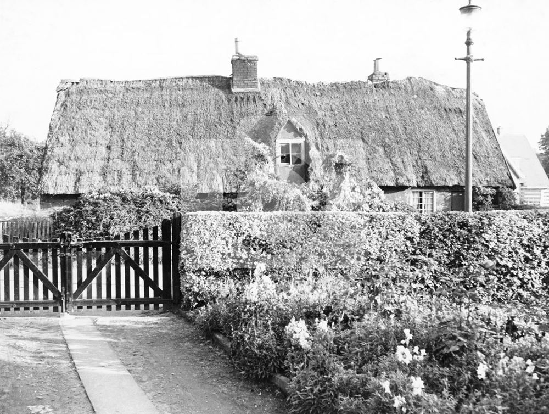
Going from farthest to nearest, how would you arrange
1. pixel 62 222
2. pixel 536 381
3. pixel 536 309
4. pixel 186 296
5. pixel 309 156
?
pixel 309 156
pixel 62 222
pixel 186 296
pixel 536 309
pixel 536 381

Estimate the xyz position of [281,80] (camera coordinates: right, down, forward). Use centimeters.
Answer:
(35, -594, 2303)

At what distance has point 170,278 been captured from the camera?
8.11 m

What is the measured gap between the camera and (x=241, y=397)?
4891mm

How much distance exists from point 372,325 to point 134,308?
4.83 metres

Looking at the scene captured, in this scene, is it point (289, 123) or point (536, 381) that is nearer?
point (536, 381)

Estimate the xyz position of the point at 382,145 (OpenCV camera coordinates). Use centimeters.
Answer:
(463, -261, 2088)

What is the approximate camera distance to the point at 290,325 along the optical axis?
505 cm

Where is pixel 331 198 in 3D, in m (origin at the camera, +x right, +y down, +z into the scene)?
(1.80, -0.27, 15.34)

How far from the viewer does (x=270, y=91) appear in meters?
22.2

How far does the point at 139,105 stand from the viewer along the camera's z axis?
71.1 ft

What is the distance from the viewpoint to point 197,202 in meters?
18.9

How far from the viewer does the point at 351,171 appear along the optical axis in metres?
17.1

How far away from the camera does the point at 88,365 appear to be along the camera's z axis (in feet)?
18.6

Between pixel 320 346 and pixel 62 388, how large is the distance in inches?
106

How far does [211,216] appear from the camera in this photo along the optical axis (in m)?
7.79

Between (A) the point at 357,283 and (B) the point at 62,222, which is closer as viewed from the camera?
(A) the point at 357,283

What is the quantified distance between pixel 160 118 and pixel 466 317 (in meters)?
18.4

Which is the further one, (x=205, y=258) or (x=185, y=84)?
(x=185, y=84)

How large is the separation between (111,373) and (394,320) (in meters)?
3.12

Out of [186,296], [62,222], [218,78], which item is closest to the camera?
[186,296]

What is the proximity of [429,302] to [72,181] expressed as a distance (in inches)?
640

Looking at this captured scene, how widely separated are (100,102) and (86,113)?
0.86 m
